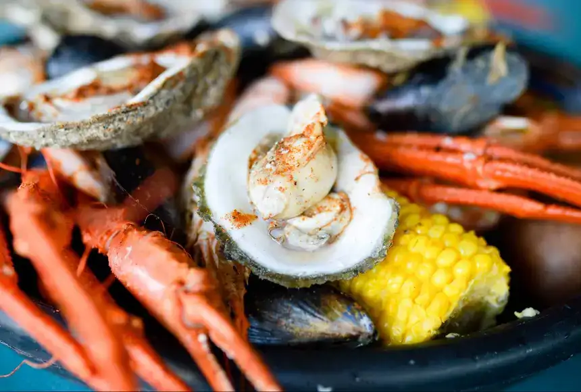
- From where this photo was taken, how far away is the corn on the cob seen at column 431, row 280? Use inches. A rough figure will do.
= 9
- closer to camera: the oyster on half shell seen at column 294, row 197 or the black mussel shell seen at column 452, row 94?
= oyster on half shell
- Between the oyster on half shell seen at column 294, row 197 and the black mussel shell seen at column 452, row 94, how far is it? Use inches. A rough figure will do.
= 4
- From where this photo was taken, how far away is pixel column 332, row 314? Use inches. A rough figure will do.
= 9
